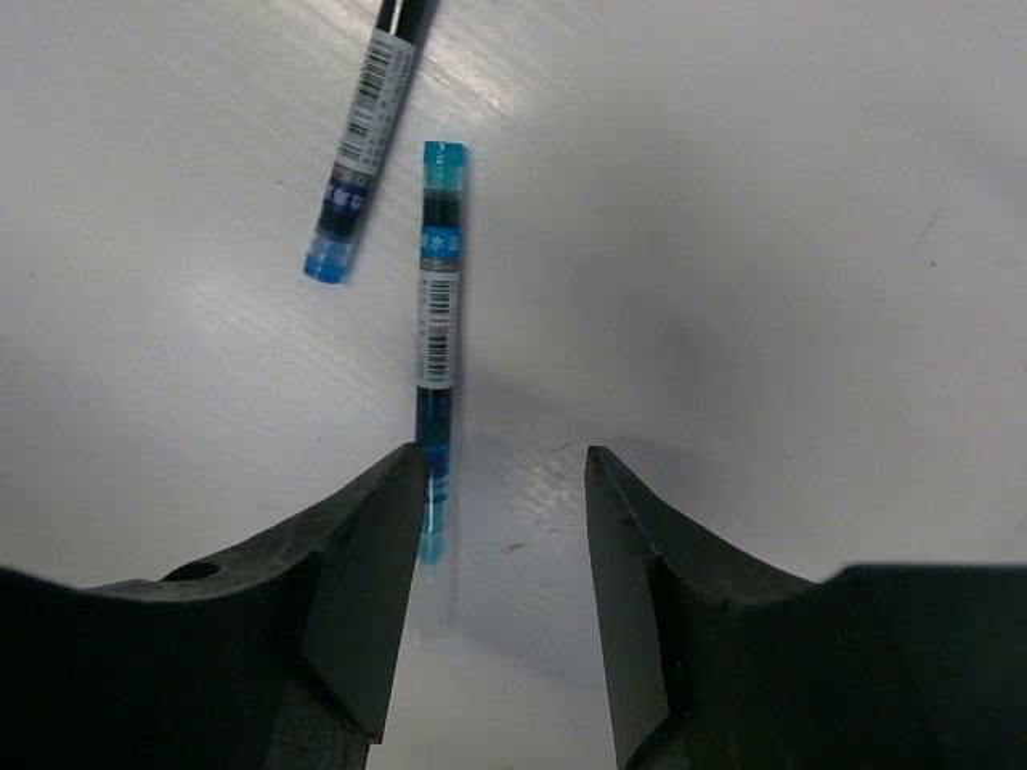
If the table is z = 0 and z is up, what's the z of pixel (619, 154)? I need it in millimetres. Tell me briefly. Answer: It's 0 mm up.
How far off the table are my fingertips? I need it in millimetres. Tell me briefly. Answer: The tips are 24 mm up.
